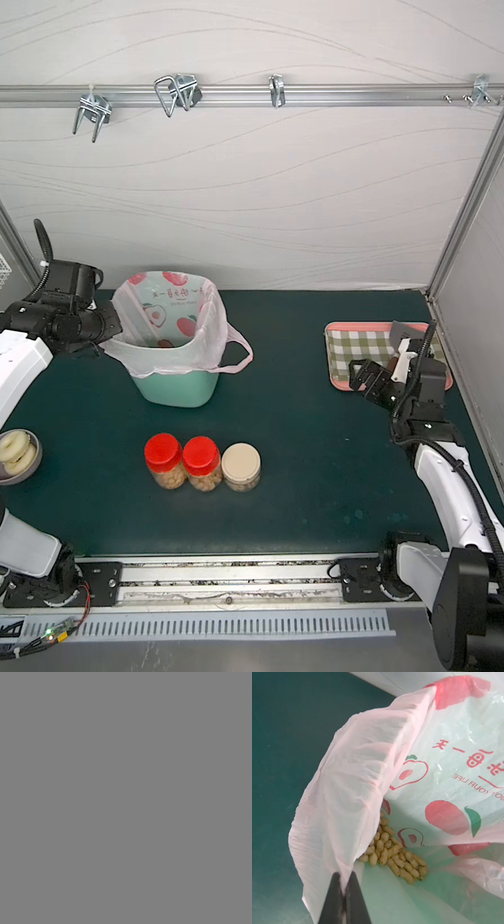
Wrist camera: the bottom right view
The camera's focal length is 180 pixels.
| farther from viewpoint the spot at pixel <252, 822> vs the spot at pixel <410, 769> | the spot at pixel <252, 822> |
| the spot at pixel <331, 688> vs the spot at pixel <415, 695> depth delta | 236mm |
| the spot at pixel <288, 684> → the spot at pixel <257, 738> length | 131mm |
| depth order the spot at pixel <257, 738> vs the spot at pixel <456, 726> - farther | the spot at pixel <257, 738> |
